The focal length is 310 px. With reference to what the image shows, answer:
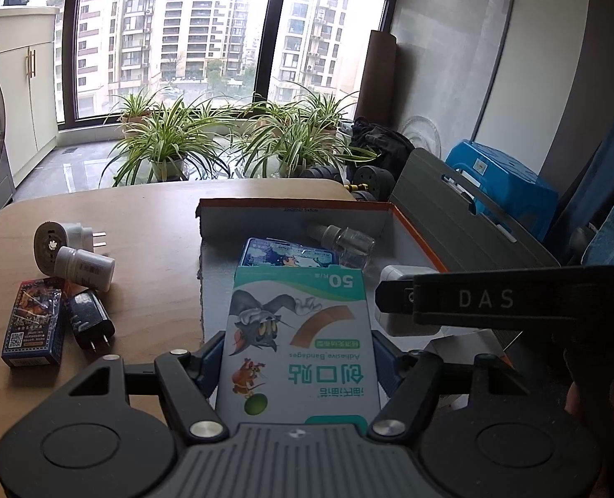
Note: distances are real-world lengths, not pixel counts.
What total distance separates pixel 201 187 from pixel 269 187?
0.10m

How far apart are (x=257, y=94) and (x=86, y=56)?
109.8 cm

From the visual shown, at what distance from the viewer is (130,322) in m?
0.22

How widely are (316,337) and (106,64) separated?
6.425ft

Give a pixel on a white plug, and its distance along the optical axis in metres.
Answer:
[58,238], 0.224 metres

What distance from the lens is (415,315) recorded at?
10.5 cm

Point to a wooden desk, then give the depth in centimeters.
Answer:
(156, 214), 34.8 centimeters

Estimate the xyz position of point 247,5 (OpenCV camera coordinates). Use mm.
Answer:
(-319, -1375, 1315)

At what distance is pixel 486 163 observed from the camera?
66.1 centimetres

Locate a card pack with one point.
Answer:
(33, 323)

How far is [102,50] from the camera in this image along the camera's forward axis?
120.0cm

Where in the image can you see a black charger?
(89, 320)

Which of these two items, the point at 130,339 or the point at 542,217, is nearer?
the point at 130,339

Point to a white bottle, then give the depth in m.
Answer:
(85, 267), 0.216 m

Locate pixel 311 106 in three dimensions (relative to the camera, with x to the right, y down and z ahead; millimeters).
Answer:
(29, -771, 1552)

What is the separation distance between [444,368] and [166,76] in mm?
1906

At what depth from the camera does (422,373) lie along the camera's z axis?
85mm

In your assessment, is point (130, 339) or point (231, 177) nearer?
point (130, 339)

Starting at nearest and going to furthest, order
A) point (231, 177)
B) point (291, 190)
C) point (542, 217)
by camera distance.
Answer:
1. point (291, 190)
2. point (542, 217)
3. point (231, 177)

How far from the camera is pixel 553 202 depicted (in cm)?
64.9

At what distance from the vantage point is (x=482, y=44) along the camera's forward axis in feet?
3.07

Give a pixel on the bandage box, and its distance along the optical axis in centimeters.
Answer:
(298,339), 12.8 centimeters

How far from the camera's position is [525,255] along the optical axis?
1.760 ft
